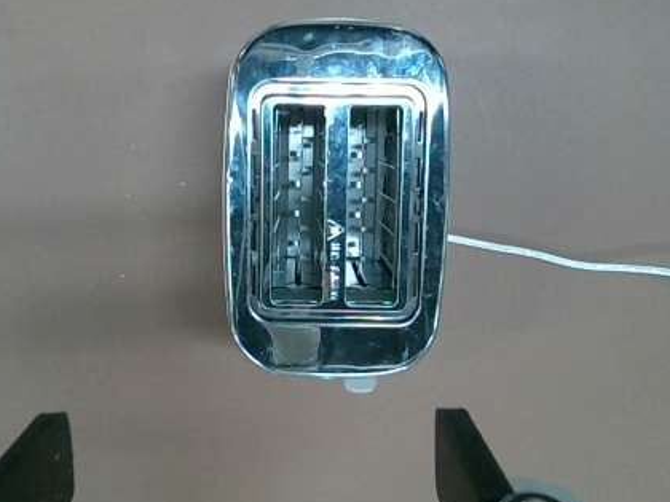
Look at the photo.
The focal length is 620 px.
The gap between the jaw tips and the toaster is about 269 mm.
